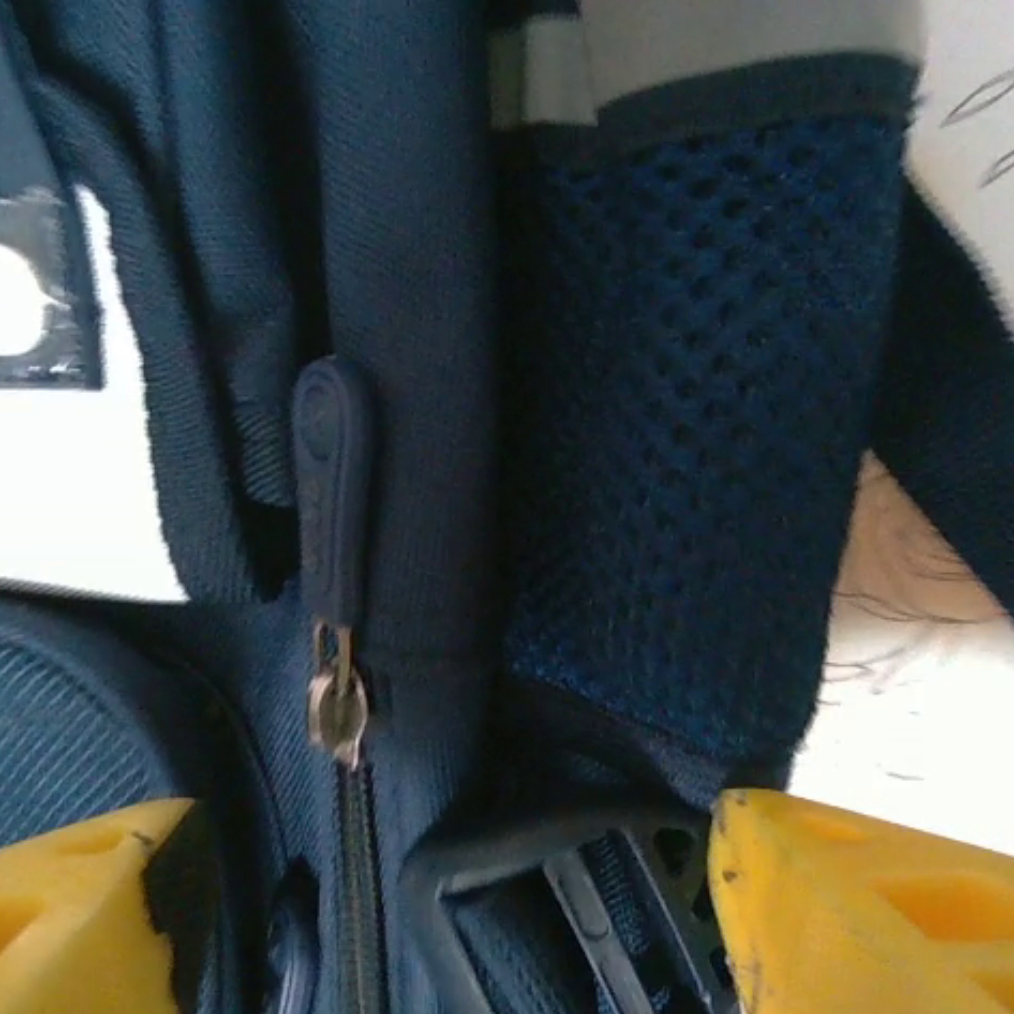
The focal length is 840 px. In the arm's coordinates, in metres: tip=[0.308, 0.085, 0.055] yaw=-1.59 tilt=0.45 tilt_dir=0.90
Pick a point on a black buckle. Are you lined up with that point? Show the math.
Black buckle: at (594, 912)
Spot straight below the gripper: (466, 824)
Error right in the picture ~ 0.014 m
Error up in the picture ~ -0.012 m
Picture right, in the arm's axes = (cos(yaw), sin(yaw)) = (cos(-1.59), sin(-1.59)) = (-0.019, -1.000)
Picture up, in the arm's axes = (-sin(yaw), cos(yaw)) = (1.000, -0.019)
Move = error right * picture right + error up * picture up = 0.014 * (-0.019, -1.000) + (-0.012) * (1.000, -0.019) = (-0.012, -0.014) m
New position = tip + move = (0.308, 0.085) + (-0.012, -0.014) = (0.296, 0.071) m
Distance to move = sqrt((-0.012)**2 + (-0.014)**2) = 0.018 m
Lined up (within 0.02 m)? 0.018 < 0.02, so yes
